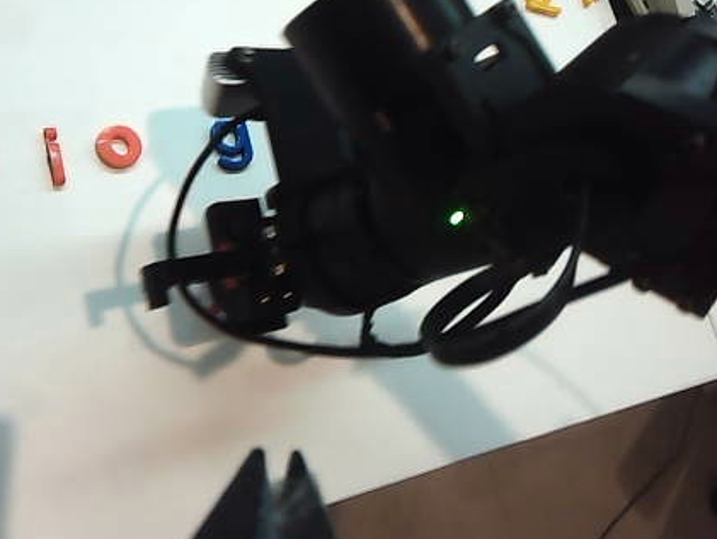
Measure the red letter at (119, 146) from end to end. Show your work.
Actual size ≈ 2.4 cm
Endpoints: (96, 146), (140, 146)
Size in the image = 140 - 96 = 44 px
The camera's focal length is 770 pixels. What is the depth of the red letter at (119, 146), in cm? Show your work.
Distance from the camera = focal length · actual size / size in the image = 770 · 2.4 / 44 = 42.0 cm
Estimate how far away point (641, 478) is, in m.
1.403
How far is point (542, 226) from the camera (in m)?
0.215
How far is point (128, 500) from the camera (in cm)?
37.7
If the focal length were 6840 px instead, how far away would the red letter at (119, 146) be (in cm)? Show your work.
Distance from the camera = focal length · actual size / size in the image = 6840 · 2.4 / 44 = 373.1 cm
